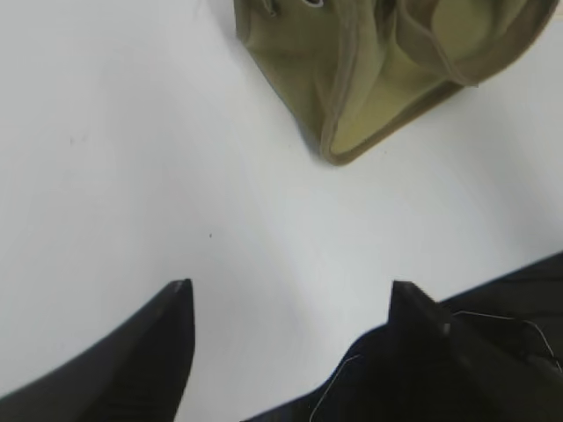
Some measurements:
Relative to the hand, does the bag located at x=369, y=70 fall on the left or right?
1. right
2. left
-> 1
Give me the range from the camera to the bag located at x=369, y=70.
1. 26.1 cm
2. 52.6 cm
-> 1
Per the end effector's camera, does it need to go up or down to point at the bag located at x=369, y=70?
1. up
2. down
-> 1
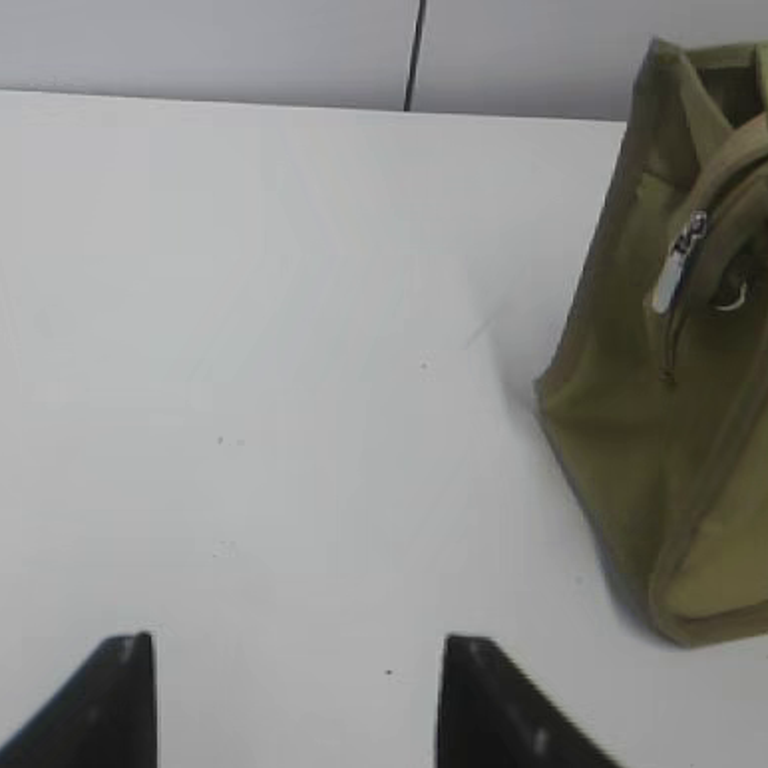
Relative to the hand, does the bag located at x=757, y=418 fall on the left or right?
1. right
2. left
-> 1
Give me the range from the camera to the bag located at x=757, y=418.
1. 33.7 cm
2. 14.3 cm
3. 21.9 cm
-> 1
